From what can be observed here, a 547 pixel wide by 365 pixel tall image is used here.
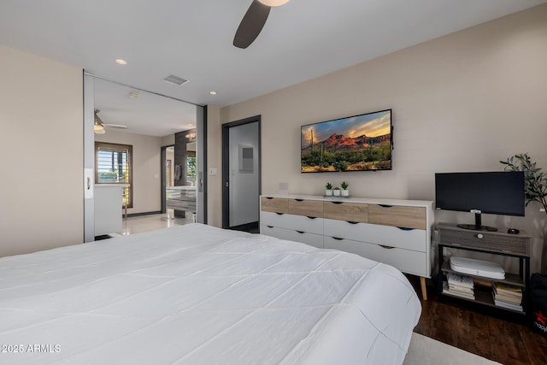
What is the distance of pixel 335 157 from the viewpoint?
10.3 feet

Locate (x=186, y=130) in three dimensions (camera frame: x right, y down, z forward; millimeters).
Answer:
(-2613, -1570, 6977)

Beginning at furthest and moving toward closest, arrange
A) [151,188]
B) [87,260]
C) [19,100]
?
[151,188] > [19,100] > [87,260]

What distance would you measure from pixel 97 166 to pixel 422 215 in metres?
8.08

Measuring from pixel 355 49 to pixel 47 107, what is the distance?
3734 mm

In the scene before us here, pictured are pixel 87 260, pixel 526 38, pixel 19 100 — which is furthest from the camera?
pixel 19 100

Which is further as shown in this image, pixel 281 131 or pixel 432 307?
pixel 281 131

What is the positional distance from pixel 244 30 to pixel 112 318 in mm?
1921

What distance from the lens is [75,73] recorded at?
9.95 feet

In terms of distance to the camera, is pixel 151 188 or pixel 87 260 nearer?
pixel 87 260

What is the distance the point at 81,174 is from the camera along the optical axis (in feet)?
10.0

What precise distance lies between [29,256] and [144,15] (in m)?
2.13

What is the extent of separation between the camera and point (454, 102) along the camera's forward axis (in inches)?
93.9

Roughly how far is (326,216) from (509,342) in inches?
67.8

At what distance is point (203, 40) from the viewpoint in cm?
248

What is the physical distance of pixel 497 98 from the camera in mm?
2188

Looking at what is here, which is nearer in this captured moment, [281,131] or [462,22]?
[462,22]

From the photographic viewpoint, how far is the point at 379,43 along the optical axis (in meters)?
2.56

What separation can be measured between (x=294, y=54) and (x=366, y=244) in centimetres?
234

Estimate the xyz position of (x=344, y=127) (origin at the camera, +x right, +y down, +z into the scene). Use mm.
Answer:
(943, -723, 3061)

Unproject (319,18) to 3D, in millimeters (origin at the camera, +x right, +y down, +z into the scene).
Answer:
(423, -1518, 2143)

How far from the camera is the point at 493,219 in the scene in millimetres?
2207

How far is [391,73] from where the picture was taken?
277 centimetres
